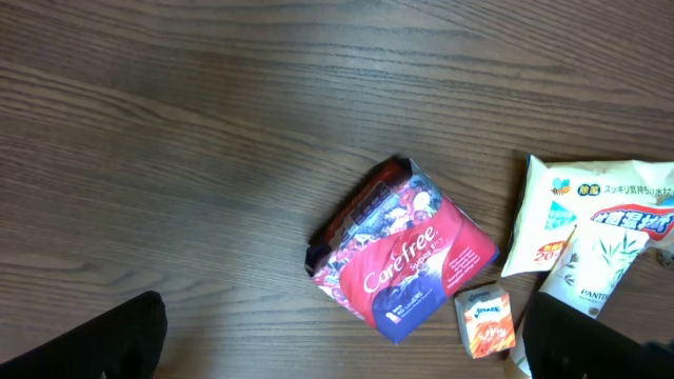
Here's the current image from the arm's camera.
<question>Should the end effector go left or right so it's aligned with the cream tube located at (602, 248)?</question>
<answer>right</answer>
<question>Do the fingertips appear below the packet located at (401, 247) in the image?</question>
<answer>yes</answer>
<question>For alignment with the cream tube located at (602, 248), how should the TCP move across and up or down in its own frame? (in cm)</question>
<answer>right 25.6 cm, then down 12.2 cm</answer>
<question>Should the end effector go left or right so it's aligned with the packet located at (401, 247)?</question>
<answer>right</answer>
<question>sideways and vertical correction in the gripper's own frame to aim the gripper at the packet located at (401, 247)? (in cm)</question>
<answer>right 5.1 cm, then down 9.1 cm</answer>
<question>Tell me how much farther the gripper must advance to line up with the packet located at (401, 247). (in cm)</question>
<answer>15.7 cm</answer>
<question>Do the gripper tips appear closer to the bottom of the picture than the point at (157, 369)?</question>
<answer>no</answer>
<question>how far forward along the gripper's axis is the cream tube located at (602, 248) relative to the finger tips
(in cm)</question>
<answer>19.9 cm</answer>
